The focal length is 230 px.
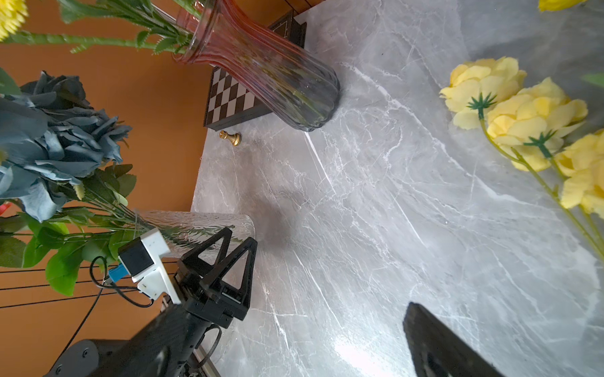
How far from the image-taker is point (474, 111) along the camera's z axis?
0.729 feet

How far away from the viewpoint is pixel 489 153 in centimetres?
22.6

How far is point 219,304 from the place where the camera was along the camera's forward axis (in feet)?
0.88

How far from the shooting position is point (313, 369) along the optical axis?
0.31 meters

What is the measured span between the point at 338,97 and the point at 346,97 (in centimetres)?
1.4

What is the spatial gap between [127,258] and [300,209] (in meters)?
0.23

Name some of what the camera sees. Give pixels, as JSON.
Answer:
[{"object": "clear vase", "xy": [194, 231]}]

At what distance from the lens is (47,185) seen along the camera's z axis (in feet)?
0.75

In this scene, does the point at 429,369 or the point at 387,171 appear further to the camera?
the point at 387,171

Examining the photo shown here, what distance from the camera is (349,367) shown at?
0.28 meters

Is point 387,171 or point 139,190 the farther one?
point 139,190

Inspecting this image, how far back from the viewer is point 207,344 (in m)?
0.50

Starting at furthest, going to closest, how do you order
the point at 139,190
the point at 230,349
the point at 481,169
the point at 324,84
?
the point at 139,190
the point at 230,349
the point at 324,84
the point at 481,169

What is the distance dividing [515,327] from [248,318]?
375mm

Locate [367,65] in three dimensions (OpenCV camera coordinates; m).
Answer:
(0.094, -0.168, 0.334)

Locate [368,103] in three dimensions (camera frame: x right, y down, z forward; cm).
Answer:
(9.3, -11.2, 32.3)

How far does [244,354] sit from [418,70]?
0.50m

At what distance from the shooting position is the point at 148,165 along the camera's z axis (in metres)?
0.62
